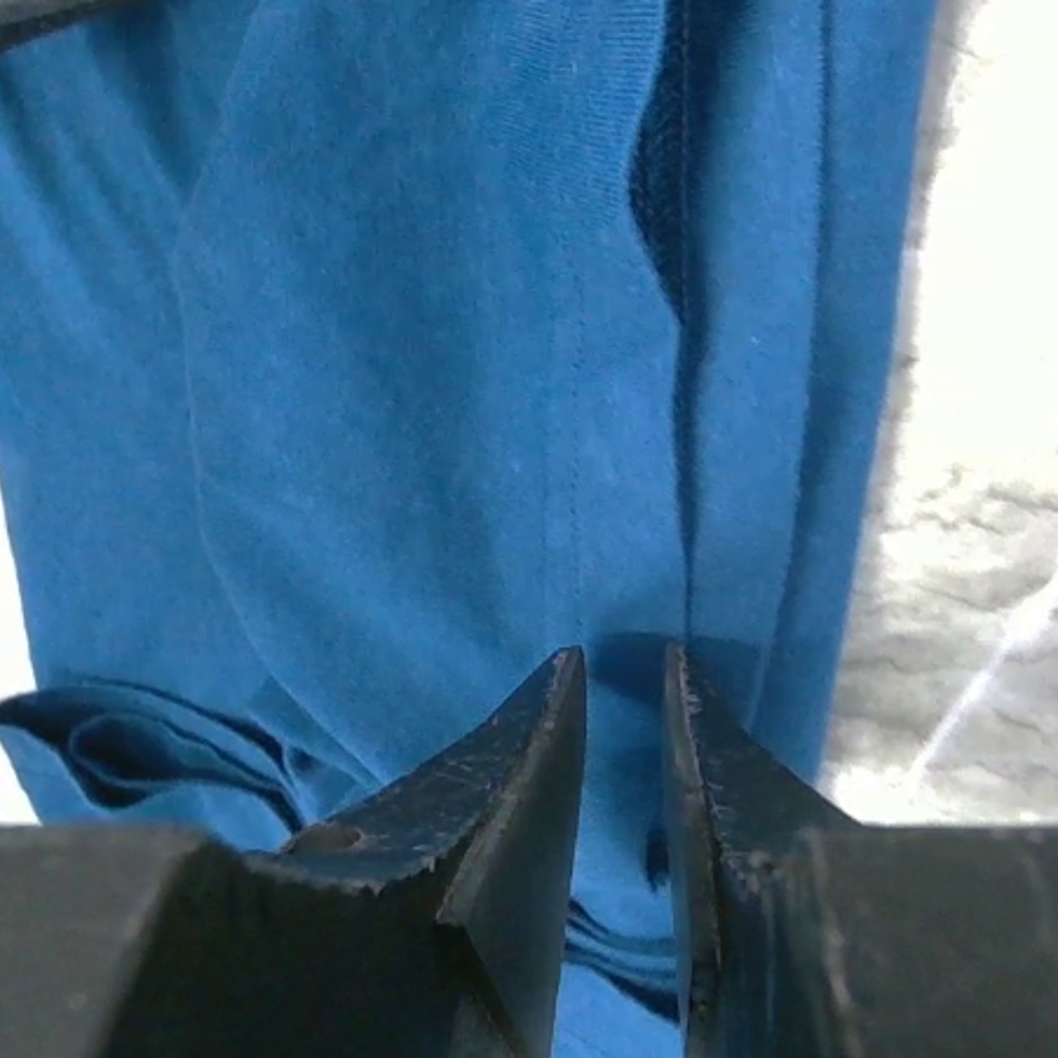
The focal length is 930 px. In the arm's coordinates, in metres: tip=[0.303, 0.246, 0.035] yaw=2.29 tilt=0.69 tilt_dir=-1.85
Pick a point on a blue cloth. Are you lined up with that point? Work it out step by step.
Blue cloth: pixel (430, 346)
Spot straight below the gripper: (631, 664)
Offset right in the picture ≈ -0.034 m
Offset up in the picture ≈ 0.051 m
Picture right, in the arm's axes = (cos(yaw), sin(yaw)) = (cos(2.29), sin(2.29)) = (-0.659, 0.752)
Picture up, in the arm's axes = (-sin(yaw), cos(yaw)) = (-0.752, -0.659)
Move = offset right · picture right + offset up · picture up = -0.034 · (-0.659, 0.752) + 0.051 · (-0.752, -0.659) = (-0.016, -0.059) m
Goal = tip + move = (0.303, 0.246) + (-0.016, -0.059) = (0.287, 0.187) m
Length of the move = √((-0.016)² + (-0.059)²) = 0.061 m
Lined up (within 0.02 m)? 0.061 ≥ 0.02, so no
